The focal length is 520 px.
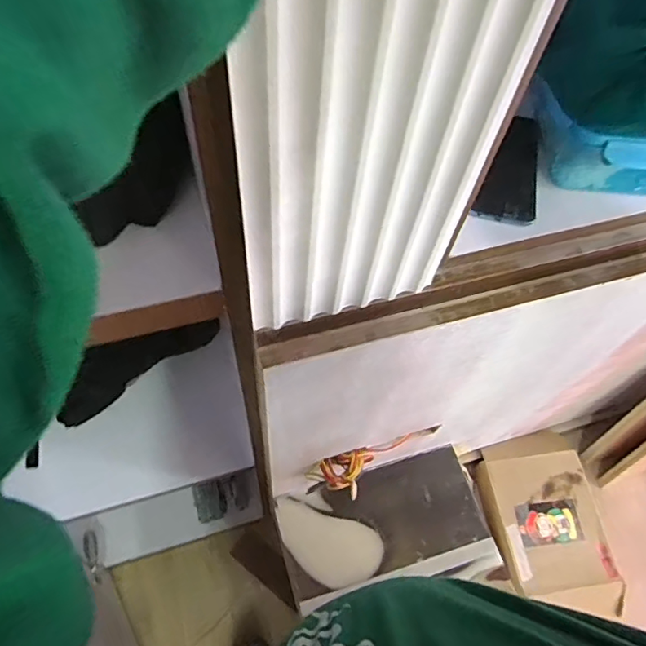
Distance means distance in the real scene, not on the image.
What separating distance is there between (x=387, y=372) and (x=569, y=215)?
0.250 meters

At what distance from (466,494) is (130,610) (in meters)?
0.883

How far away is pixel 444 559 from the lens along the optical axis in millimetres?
889

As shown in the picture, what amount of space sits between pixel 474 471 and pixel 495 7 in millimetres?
979

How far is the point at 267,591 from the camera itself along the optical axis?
52.03 inches

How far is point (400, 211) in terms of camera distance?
1.241 feet

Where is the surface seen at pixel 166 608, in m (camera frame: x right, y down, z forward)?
(-0.374, 0.685, 1.255)

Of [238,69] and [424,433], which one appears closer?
[238,69]

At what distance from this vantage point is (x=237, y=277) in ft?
1.313

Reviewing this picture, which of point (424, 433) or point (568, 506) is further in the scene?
point (568, 506)

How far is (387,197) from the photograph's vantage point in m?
0.360

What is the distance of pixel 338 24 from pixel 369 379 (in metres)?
0.368

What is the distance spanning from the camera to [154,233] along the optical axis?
1.455ft

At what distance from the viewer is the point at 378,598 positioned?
40.1cm

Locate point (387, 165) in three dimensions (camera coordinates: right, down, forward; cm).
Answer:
(4.1, -10.0, 33.3)

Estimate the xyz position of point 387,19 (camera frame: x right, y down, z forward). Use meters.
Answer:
(0.031, -0.144, 0.248)

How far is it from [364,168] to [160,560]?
1.246m

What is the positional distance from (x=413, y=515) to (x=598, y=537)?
38.6cm

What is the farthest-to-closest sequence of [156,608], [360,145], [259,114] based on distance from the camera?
[156,608] > [360,145] > [259,114]

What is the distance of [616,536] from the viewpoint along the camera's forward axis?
1015 millimetres

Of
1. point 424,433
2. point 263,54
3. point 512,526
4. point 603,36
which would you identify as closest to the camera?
point 263,54

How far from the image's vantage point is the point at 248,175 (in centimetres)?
30.4

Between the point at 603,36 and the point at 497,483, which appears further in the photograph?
the point at 497,483
